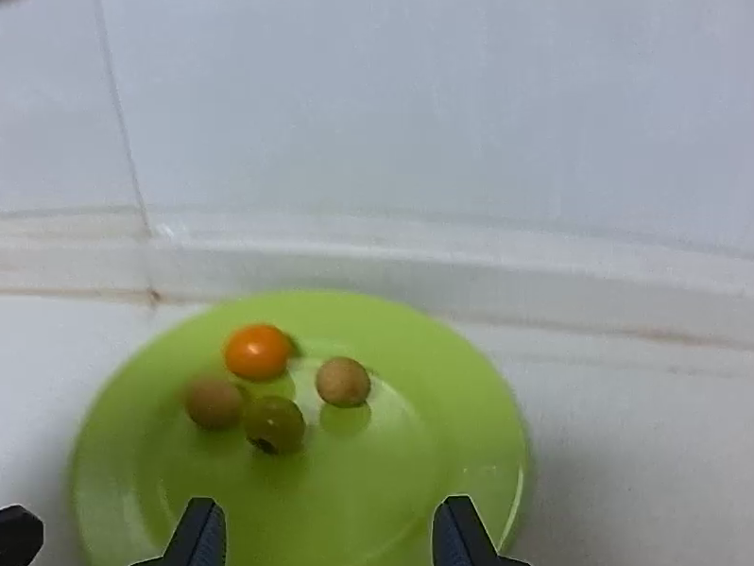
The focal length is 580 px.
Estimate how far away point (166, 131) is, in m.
0.319
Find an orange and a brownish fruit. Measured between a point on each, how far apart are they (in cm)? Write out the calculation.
Orange: pixel (260, 351), depth ~ 30.5 cm
Brownish fruit: pixel (344, 381), depth ~ 29.6 cm
Difference in the image plane ~ 4.6 cm
Depth difference = 30.5 - 29.6 = 0.9 cm
Straight-line distance = sqrt(difference in the image plane**2 + depth difference**2) = sqrt(4.6**2 + 0.9**2) = 4.7 cm
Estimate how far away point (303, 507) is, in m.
0.261
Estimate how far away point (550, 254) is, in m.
0.322
